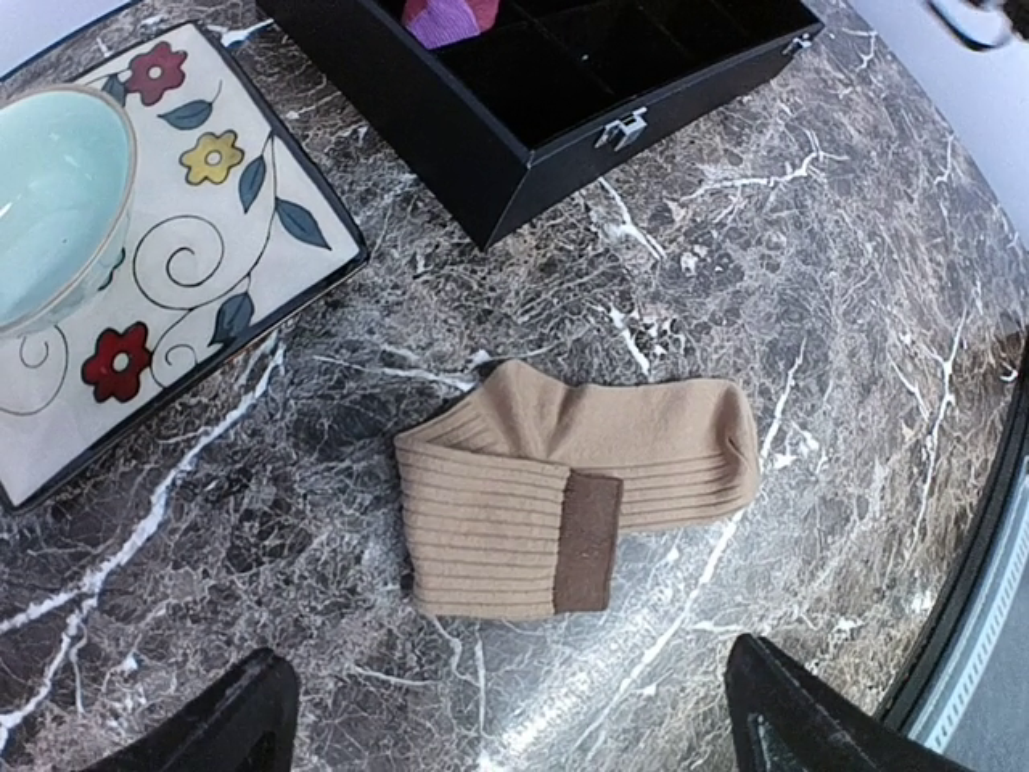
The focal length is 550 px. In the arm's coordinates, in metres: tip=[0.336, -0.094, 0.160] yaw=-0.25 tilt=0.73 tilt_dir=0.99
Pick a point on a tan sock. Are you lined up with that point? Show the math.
Tan sock: at (526, 478)
Spot straight below the gripper: (423, 601)
Error right in the picture ≈ 0.045 m
Error up in the picture ≈ 0.053 m
Picture right, in the arm's axes = (cos(yaw), sin(yaw)) = (cos(-0.25), sin(-0.25)) = (0.969, -0.247)
Picture up, in the arm's axes = (-sin(yaw), cos(yaw)) = (0.247, 0.969)
Move = error right × picture right + error up × picture up = 0.045 × (0.969, -0.247) + 0.053 × (0.247, 0.969) = (0.057, 0.040) m
Goal = tip + move = (0.336, -0.094) + (0.057, 0.040) = (0.393, -0.054) m
Distance to move = √(0.057² + 0.040²) = 0.070 m
Lined up (within 0.02 m)? 0.070 ≥ 0.02, so no
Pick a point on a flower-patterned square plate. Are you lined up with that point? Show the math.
Flower-patterned square plate: at (241, 234)
Spot straight below the gripper: (423, 601)
Error right in the picture ≈ -0.092 m
Error up in the picture ≈ 0.162 m
Picture right, in the arm's axes = (cos(yaw), sin(yaw)) = (cos(-0.25), sin(-0.25)) = (0.969, -0.247)
Picture up, in the arm's axes = (-sin(yaw), cos(yaw)) = (0.247, 0.969)
Move = error right × picture right + error up × picture up = -0.092 × (0.969, -0.247) + 0.162 × (0.247, 0.969) = (-0.049, 0.180) m
Goal = tip + move = (0.336, -0.094) + (-0.049, 0.180) = (0.287, 0.086) m
Distance to move = √((-0.049)² + 0.180²) = 0.187 m
Lined up (within 0.02 m)? 0.187 ≥ 0.02, so no
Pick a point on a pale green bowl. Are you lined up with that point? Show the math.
Pale green bowl: at (66, 135)
Spot straight below the gripper: (423, 601)
Error right in the picture ≈ -0.178 m
Error up in the picture ≈ 0.185 m
Picture right, in the arm's axes = (cos(yaw), sin(yaw)) = (cos(-0.25), sin(-0.25)) = (0.969, -0.247)
Picture up, in the arm's axes = (-sin(yaw), cos(yaw)) = (0.247, 0.969)
Move = error right × picture right + error up × picture up = -0.178 × (0.969, -0.247) + 0.185 × (0.247, 0.969) = (-0.127, 0.223) m
Goal = tip + move = (0.336, -0.094) + (-0.127, 0.223) = (0.209, 0.129) m
Distance to move = √((-0.127)² + 0.223²) = 0.257 m
Lined up (within 0.02 m)? 0.257 ≥ 0.02, so no
